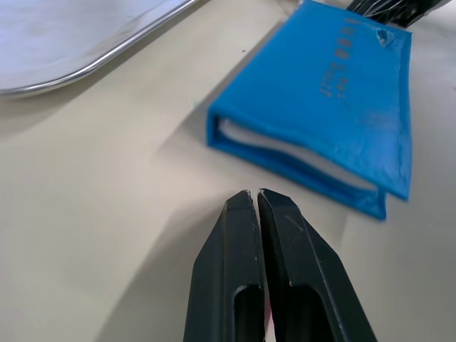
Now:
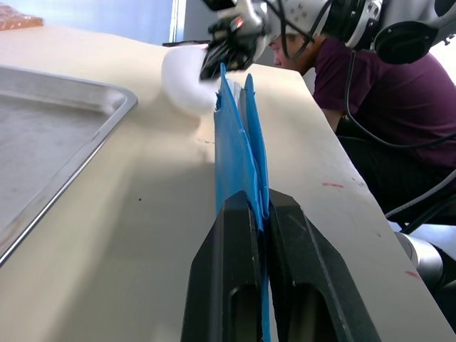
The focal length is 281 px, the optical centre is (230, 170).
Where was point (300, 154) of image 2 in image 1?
[428, 56]
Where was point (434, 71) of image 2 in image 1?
out of view
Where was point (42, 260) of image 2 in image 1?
[146, 77]
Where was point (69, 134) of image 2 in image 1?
out of view
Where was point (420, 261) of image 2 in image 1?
out of view
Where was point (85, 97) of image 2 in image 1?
out of view
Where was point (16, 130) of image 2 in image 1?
out of view
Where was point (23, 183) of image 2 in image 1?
[134, 17]
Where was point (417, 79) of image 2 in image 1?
out of view
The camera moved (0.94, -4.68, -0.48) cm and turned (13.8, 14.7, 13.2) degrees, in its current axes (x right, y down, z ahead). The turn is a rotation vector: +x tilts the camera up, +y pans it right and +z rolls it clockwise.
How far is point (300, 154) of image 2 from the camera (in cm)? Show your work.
Same point in image 1: (428, 56)
Lens distortion: small
Without the rotation = (428, 56) rotated by (-13.8, -14.7, -13.2) degrees = (308, 111)
Parallax in y = 111 - 154 = -43 px
Pixels from centre = 111 - 170 = -59 px
Depth = (focal length * move down - pixels from centre * move ahead) / parallax = (281 * (-4.68) - (-59) * (-0.48)) / (-43) = (-1315.08 - 28.32) / (-43) = -1343.4 / (-43) = 31.2 cm
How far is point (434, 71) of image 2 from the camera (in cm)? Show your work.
Same point in image 1: out of view, so can't triangulate
Estimated depth ≈ 77.4 cm
